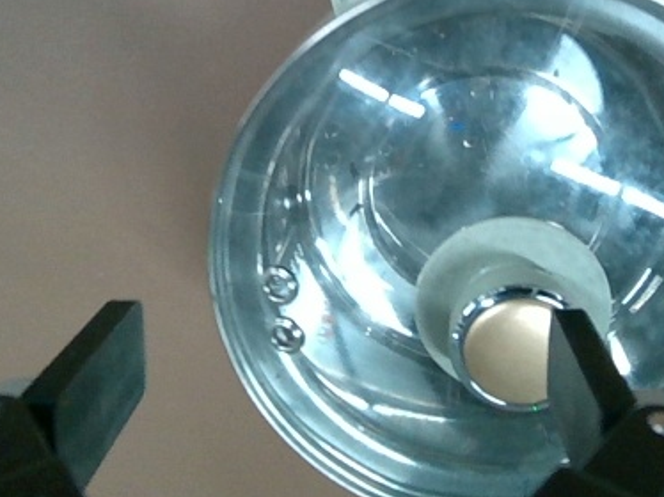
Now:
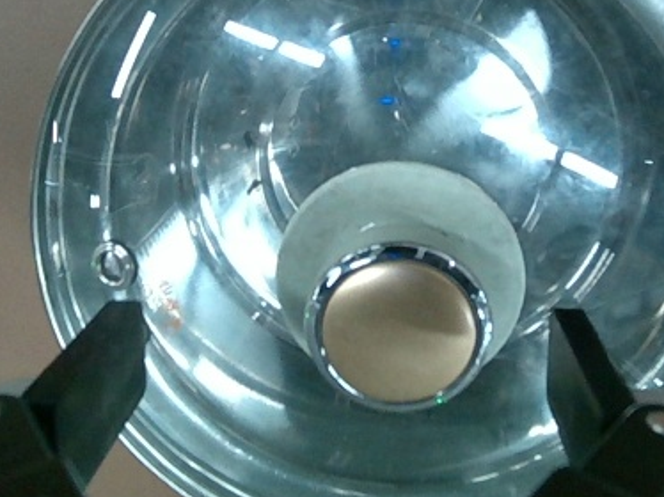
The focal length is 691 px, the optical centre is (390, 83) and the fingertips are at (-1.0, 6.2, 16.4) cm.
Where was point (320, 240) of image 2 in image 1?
[456, 283]
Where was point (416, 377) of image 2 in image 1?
[536, 385]
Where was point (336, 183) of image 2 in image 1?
[464, 236]
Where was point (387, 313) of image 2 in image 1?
[514, 339]
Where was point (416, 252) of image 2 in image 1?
[531, 292]
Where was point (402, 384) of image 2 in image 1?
[526, 391]
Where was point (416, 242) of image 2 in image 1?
[531, 284]
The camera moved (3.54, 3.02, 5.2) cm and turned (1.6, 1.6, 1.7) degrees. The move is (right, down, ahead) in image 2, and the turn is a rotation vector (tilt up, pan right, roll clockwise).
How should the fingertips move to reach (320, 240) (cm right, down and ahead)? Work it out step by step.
Same point in image 1: (456, 283)
Lens distortion: small
With the camera's turn undone = (456, 283) rotated by (-1.6, -1.6, -1.7) degrees = (443, 302)
Disparity in x = 443 - 320 = 123 px
Pixels from centre = 443 - 390 = 53 px
Depth = (focal length * move right - pixels from centre * move ahead) / disparity = (691 * 3.54 - 53 * 5.2) / 123 = (2446.14 - 275.6) / 123 = 2170.54 / 123 = 17.6 cm
Right of the camera = (x - centre x) * depth / focal length = (320 - 390) * 17.6 / 691 = -1.8 cm
Down from the camera = (y - centre y) * depth / focal length = (240 - 83) * 17.6 / 691 = 4.0 cm
Offset = (right, down, depth) - fingertips = (-1.8, 4.0, 17.6) - (-1.0, 6.2, 16.4) = (-0.8, -2.2, 1.2) cm
Would the fingertips close on that exact spot? no
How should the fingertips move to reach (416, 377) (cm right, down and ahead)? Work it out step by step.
Same point in image 1: (536, 385)
Lens distortion: small
With the camera's turn undone = (536, 385) rotated by (-1.6, -1.6, -1.7) degrees = (527, 402)
Disparity in x = 527 - 416 = 111 px
Pixels from centre = 527 - 390 = 137 px
Depth = (focal length * move right - pixels from centre * move ahead) / disparity = (691 * 3.54 - 137 * 5.2) / 111 = (2446.14 - 712.4) / 111 = 1733.74 / 111 = 15.6 cm
Right of the camera = (x - centre x) * depth / focal length = (416 - 390) * 15.6 / 691 = 0.6 cm
Down from the camera = (y - centre y) * depth / focal length = (377 - 83) * 15.6 / 691 = 6.6 cm
Offset = (right, down, depth) - fingertips = (0.6, 6.6, 15.6) - (-1.0, 6.2, 16.4) = (1.6, 0.4, -0.8) cm
Would the fingertips close on that exact spot? yes
